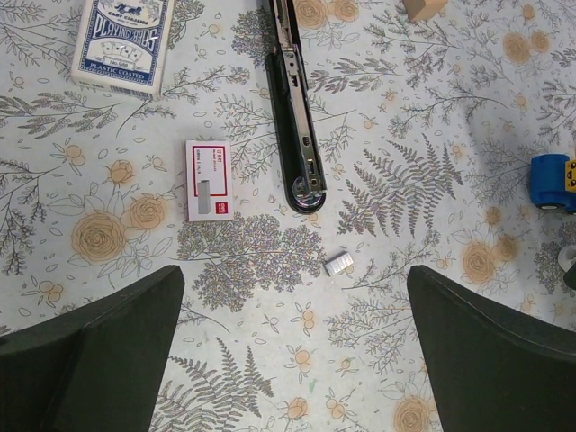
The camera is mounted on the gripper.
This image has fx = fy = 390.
For this image, determine the depth of pixel <431, 314>. [mm] Answer: 122
Estimate depth: pixel <293, 376>. [mm] Answer: 339
whats closer to the camera pixel <215, 390> or pixel <548, 16> Answer: pixel <215, 390>
What's the camera depth reading for pixel <306, 279>? [mm] Answer: 353
So how far away from us is pixel <260, 274> in this picture? [mm] Answer: 342
Please report the distance between the lens and pixel <9, 34>. [mm] Answer: 314
Straight-line distance, pixel <215, 390> to pixel <293, 376>? [mm] Answer: 68
